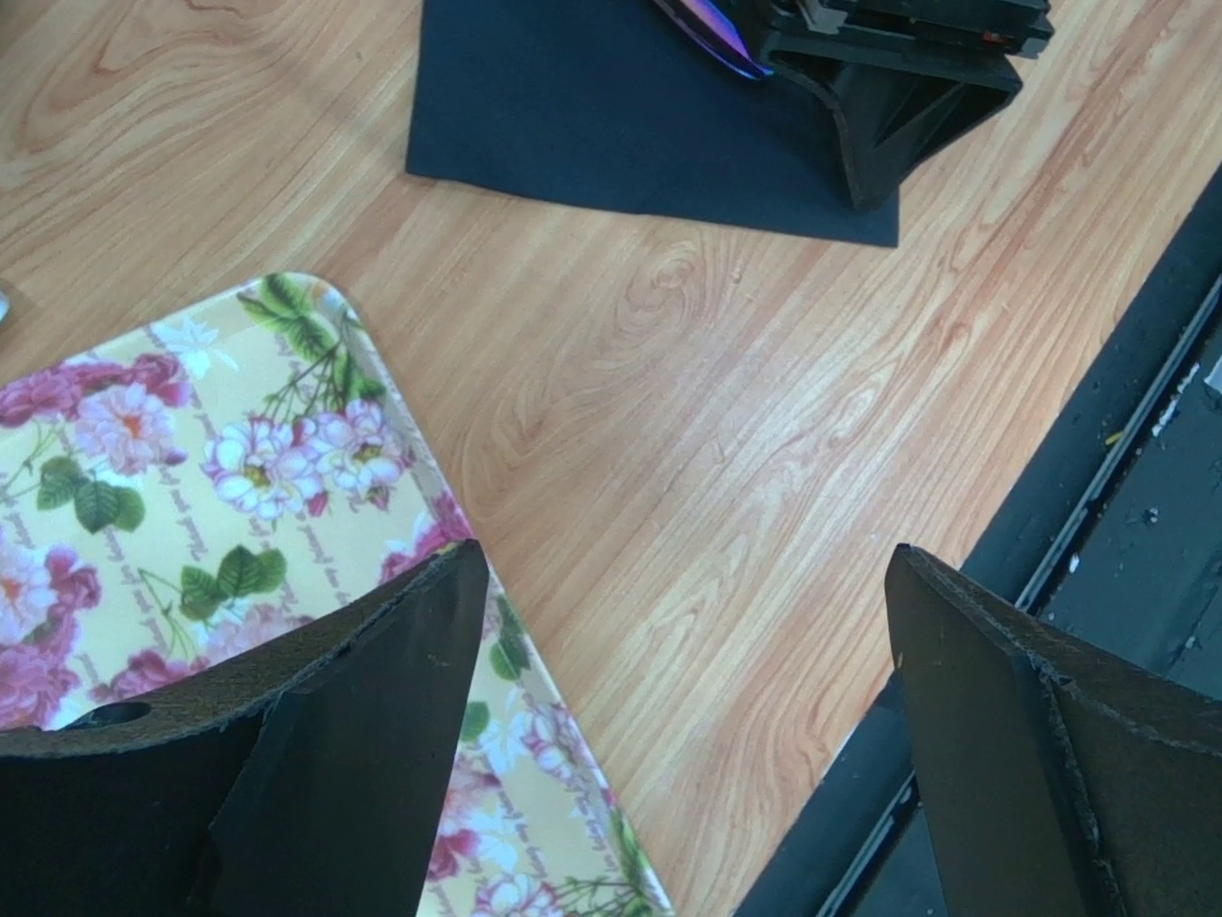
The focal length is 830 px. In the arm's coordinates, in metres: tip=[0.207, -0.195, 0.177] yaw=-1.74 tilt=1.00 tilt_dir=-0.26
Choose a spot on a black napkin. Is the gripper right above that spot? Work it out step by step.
Black napkin: pixel (579, 112)
Where the gripper would land: (623, 566)
Error right in the image ≈ -0.022 m
Error up in the image ≈ 0.178 m
Image right, in the arm's axes = (cos(yaw), sin(yaw)) = (cos(-1.74), sin(-1.74)) = (-0.168, -0.986)
Image up, in the arm's axes = (-sin(yaw), cos(yaw)) = (0.986, -0.168)
Move = error right × image right + error up × image up = -0.022 × (-0.168, -0.986) + 0.178 × (0.986, -0.168) = (0.179, -0.008) m
Target = tip + move = (0.207, -0.195) + (0.179, -0.008) = (0.386, -0.203) m
Distance to move = √(0.179² + (-0.008)²) = 0.179 m
Lined up (within 0.02 m)? 0.179 ≥ 0.02, so no
